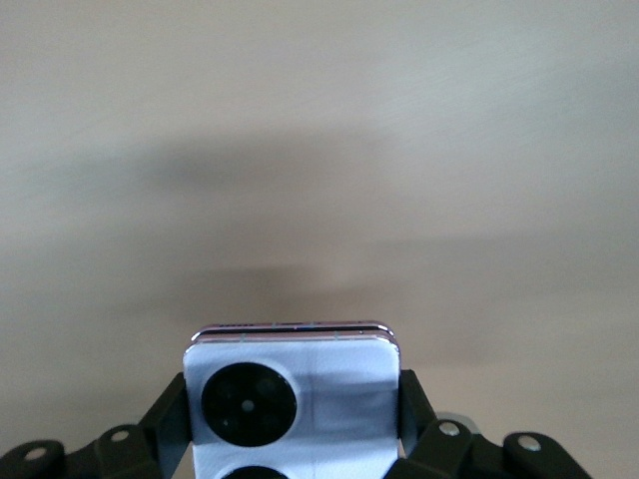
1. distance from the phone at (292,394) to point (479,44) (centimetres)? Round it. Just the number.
20
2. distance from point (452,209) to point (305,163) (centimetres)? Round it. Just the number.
9
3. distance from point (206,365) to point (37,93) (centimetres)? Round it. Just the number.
19
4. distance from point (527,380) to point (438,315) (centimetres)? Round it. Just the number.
8
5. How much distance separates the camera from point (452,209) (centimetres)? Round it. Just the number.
23
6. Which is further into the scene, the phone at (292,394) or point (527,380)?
point (527,380)
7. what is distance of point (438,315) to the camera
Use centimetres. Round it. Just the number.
25
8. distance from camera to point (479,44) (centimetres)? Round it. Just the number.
20
